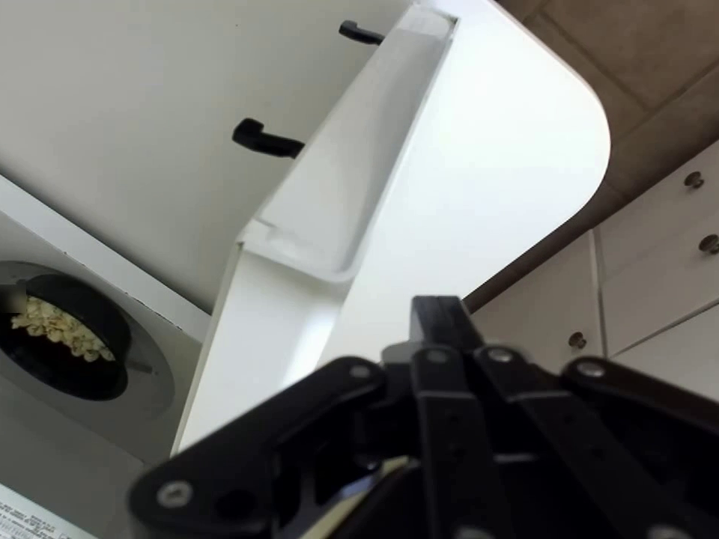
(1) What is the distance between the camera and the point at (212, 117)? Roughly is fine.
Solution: 48 cm.
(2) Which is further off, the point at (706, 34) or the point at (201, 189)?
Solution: The point at (706, 34).
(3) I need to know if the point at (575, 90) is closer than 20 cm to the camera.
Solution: No.
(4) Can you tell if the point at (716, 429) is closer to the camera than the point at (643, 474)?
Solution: No.
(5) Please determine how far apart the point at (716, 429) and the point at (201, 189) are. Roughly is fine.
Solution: 49 cm.
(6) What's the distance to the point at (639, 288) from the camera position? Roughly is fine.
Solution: 108 cm.
